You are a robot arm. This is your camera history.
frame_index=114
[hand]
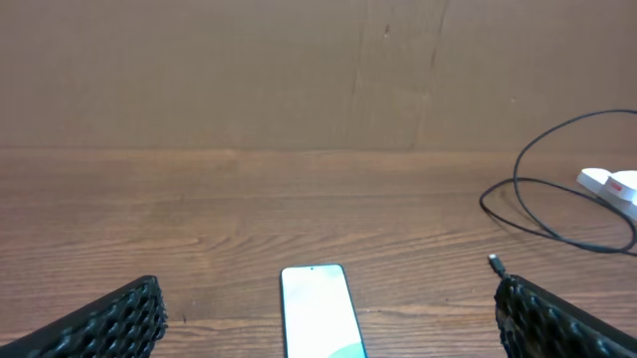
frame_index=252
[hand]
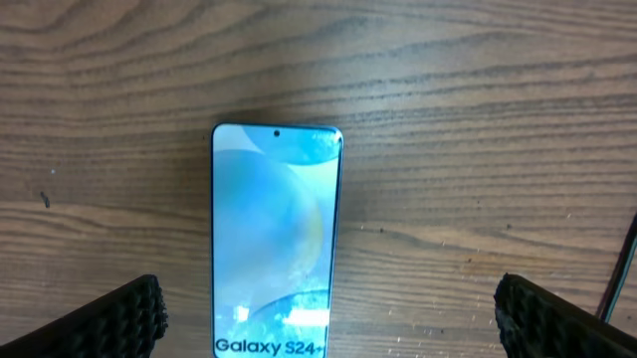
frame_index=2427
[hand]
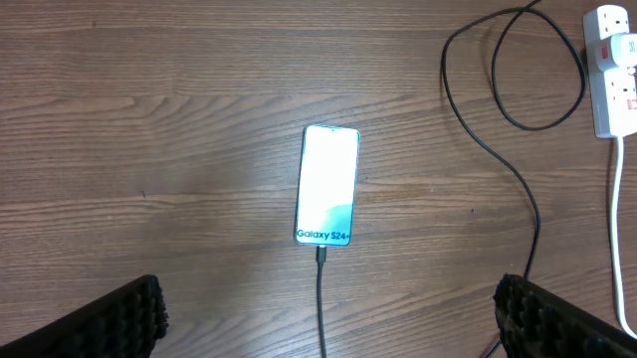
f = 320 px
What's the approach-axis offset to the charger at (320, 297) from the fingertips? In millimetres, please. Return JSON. {"answer_mm": 248}
